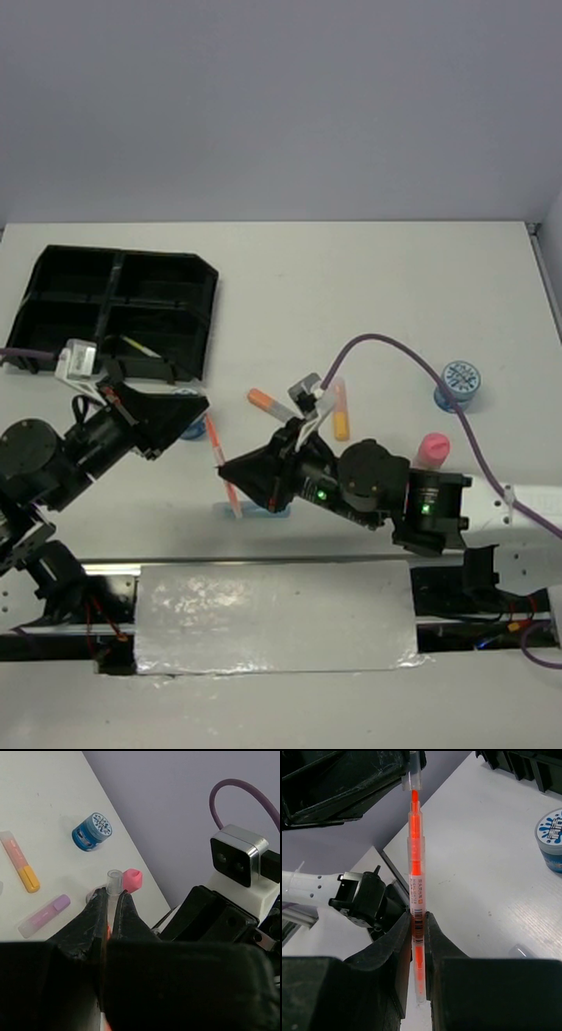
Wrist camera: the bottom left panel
Test: the blue-white tape roll at (93, 832) width greater than 15 centimeters?
Answer: no
depth from camera for the pink-capped bottle at (131, 880)
Use a full sentence.
Answer: The pink-capped bottle at (131, 880) appears at a camera distance of 50 centimeters.
Please estimate the real-world length of the blue-white tape roll at (93, 832), taking its longest visible dimension. Use a full sentence.
Answer: The span of the blue-white tape roll at (93, 832) along its longest direction is 9 centimeters.
